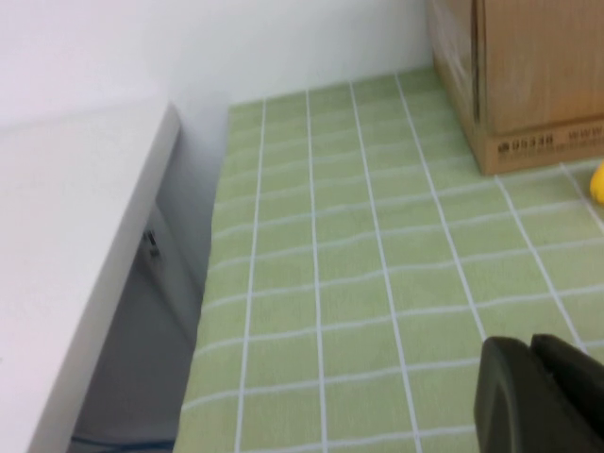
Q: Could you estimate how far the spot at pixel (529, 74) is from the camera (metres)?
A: approximately 0.377 metres
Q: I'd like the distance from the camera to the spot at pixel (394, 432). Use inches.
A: approximately 11.6 inches
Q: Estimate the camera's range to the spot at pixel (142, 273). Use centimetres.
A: approximately 59.9 centimetres
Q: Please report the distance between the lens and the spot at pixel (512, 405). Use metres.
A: approximately 0.084 metres
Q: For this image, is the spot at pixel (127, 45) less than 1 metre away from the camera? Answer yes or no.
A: yes
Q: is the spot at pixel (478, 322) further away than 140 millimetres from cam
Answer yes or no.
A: yes
